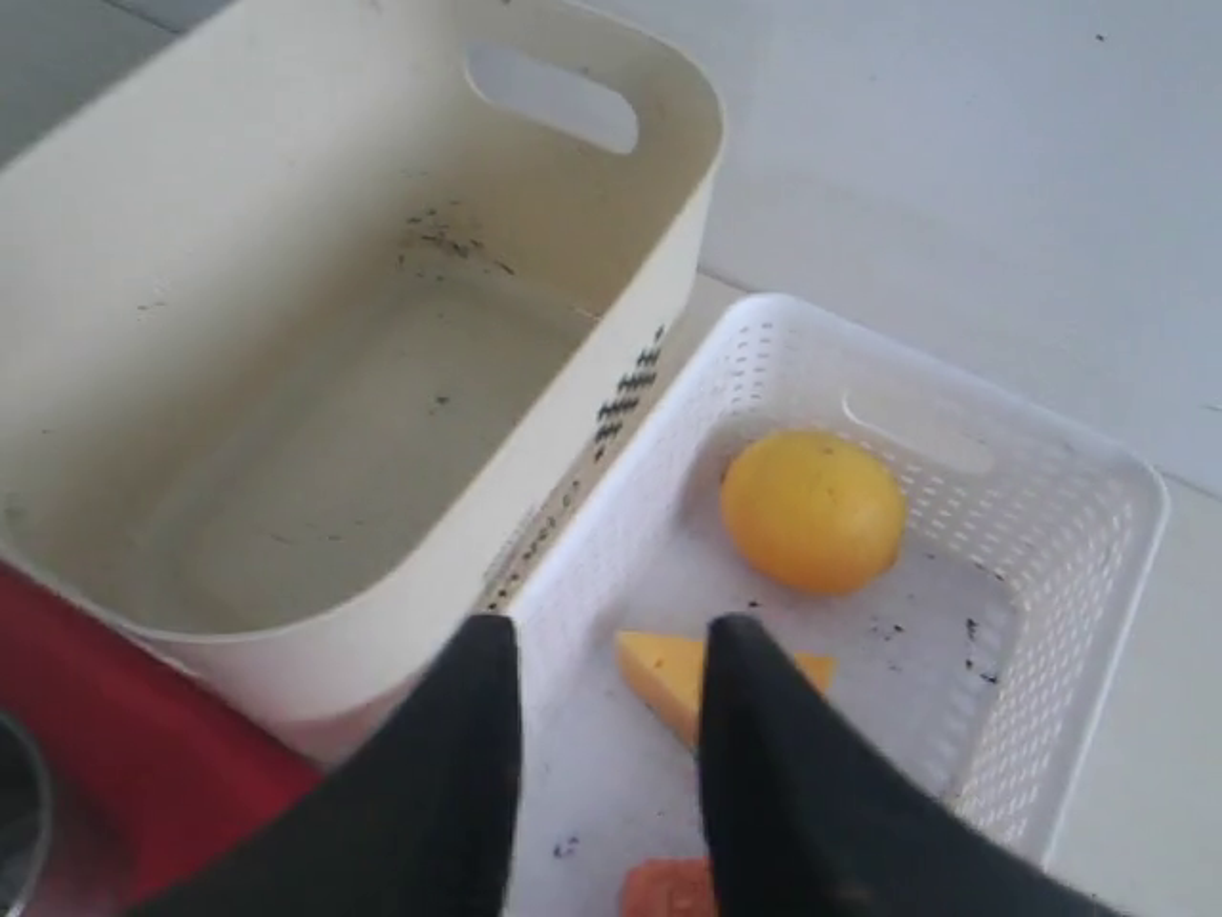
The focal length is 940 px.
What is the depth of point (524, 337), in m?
0.420
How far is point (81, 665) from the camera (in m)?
0.332
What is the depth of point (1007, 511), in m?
0.332
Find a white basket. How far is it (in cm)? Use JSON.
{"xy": [1068, 631], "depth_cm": 29.2}
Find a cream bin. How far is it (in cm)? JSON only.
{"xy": [342, 381], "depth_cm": 40.7}
